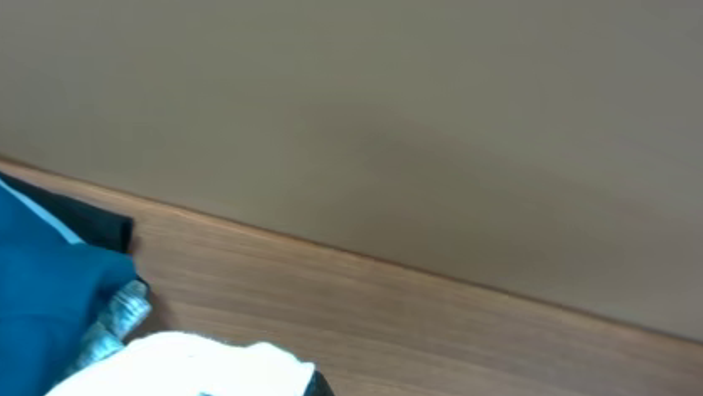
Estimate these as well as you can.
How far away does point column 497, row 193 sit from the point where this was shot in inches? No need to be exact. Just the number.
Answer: 20
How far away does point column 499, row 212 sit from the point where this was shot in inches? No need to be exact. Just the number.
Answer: 21
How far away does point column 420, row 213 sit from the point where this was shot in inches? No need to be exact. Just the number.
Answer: 22
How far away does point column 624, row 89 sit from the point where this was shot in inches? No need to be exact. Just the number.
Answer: 16
